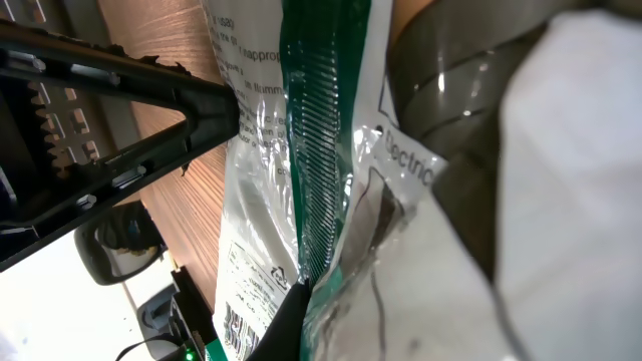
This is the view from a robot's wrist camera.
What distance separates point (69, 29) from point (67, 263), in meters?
Roughly 2.508 m.

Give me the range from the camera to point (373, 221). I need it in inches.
It's about 2.6 in away.

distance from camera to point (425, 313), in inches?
Roughly 2.4 in from the viewpoint.

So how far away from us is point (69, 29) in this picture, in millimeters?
Roughly 311 mm.

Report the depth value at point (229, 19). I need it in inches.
It's about 3.5 in away.

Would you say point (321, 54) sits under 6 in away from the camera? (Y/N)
Y

